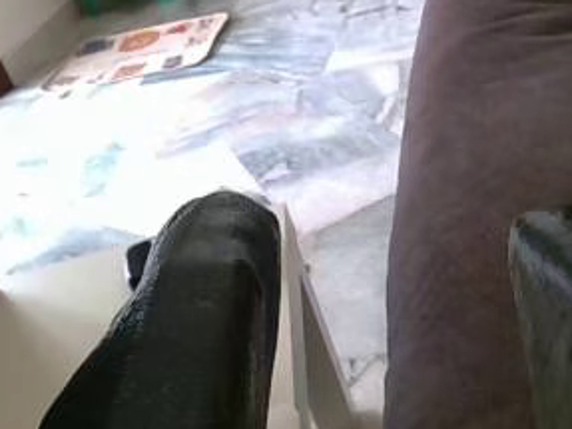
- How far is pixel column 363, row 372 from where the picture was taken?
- ~114.6 centimeters
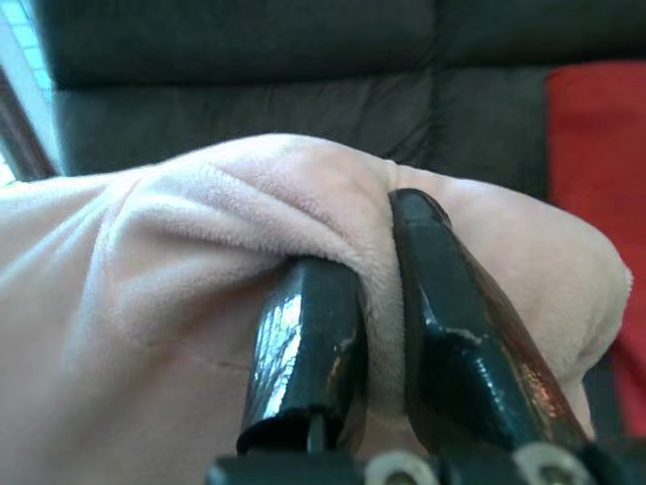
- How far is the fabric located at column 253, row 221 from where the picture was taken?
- ~7.1 centimeters
